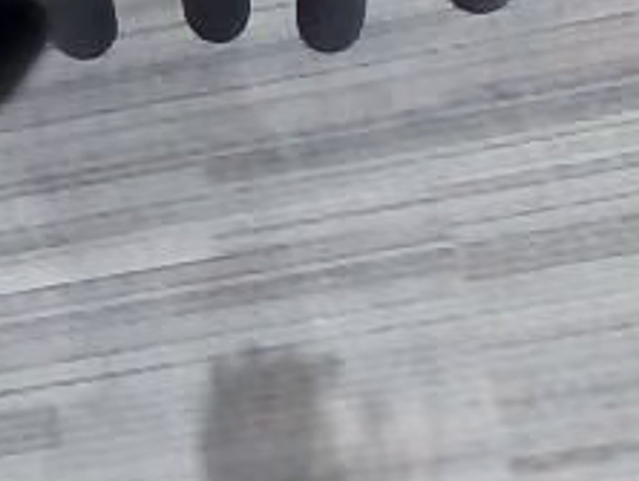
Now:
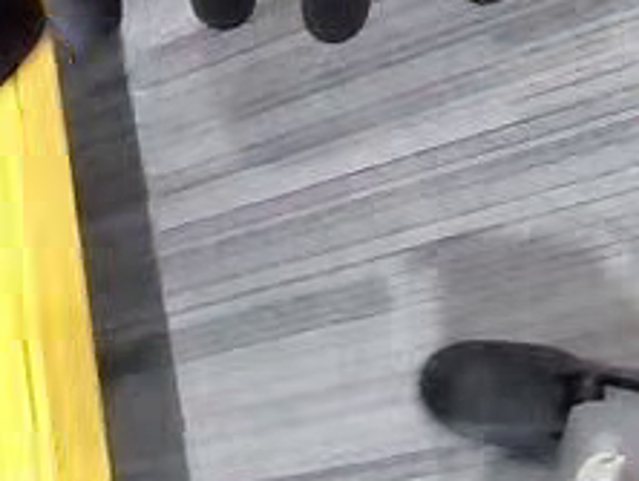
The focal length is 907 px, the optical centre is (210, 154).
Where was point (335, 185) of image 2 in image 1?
[25, 302]
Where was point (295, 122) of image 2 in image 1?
out of view
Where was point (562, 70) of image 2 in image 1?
[265, 215]
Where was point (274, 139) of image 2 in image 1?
out of view
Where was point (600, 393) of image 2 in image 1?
out of view
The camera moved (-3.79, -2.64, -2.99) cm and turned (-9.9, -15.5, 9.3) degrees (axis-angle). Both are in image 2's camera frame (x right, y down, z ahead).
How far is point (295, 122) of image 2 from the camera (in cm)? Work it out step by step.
In image 1: out of view, so can't triangulate
Depth ≈ 69.8 cm
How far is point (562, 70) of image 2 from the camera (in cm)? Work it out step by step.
In image 1: (265, 215)
Lens distortion: small
Corrected for the turn = (265, 215) rotated by (9.9, 15.5, -9.3) degrees = (519, 25)
Shift in y = 25 − 70 = -45 px
Pixels from centre = 25 − 154 = -129 px
Depth = (focal length × move down − pixels from centre × move ahead) ÷ shift = (907 × (-2.64) − (-129) × (-2.99)) ÷ (-45) = (-2394.48 − 385.71) ÷ (-45) = -2780.19 ÷ (-45) = 61.8 cm
